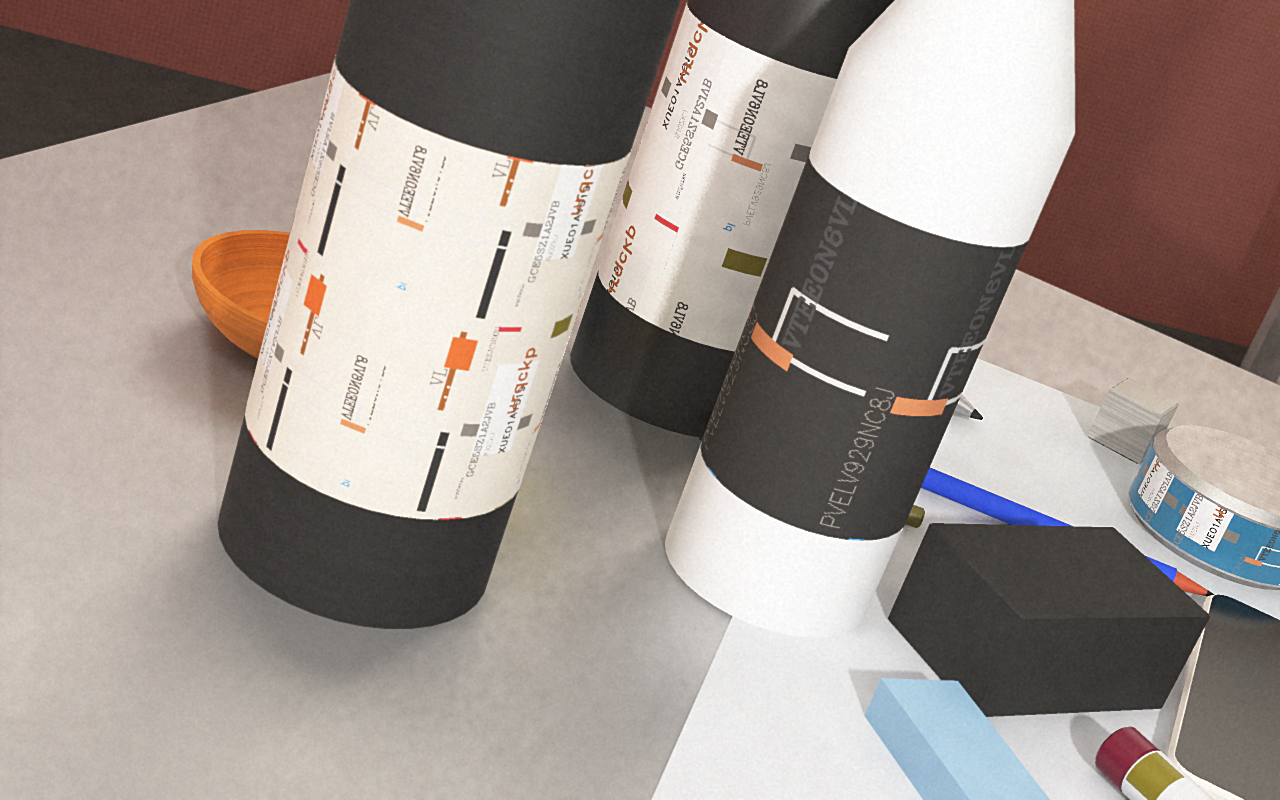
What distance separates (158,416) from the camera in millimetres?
637

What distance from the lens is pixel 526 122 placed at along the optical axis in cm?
49.9

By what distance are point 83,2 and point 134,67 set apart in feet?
0.496

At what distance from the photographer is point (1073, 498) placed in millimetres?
818

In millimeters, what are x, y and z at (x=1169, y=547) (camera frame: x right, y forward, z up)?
(225, 800, -63)

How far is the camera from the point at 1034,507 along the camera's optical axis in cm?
79.7

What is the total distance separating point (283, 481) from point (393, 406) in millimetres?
46

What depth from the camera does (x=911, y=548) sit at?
2.382 ft

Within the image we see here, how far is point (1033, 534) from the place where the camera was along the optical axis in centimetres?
66.9

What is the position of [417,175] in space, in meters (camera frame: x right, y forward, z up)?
(-0.060, 0.505, 0.060)

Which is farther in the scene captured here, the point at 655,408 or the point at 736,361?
the point at 655,408

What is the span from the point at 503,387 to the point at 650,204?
20.7cm

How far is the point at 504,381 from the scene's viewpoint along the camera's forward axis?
1.773 feet

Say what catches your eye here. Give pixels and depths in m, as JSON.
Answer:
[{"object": "block", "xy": [1131, 419], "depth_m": 0.873}]

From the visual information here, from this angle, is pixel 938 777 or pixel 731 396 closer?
pixel 938 777

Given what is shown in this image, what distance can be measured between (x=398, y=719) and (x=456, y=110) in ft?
0.561

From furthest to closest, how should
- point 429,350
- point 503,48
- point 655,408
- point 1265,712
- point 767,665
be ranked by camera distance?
point 655,408
point 1265,712
point 767,665
point 429,350
point 503,48

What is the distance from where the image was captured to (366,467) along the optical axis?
0.542m
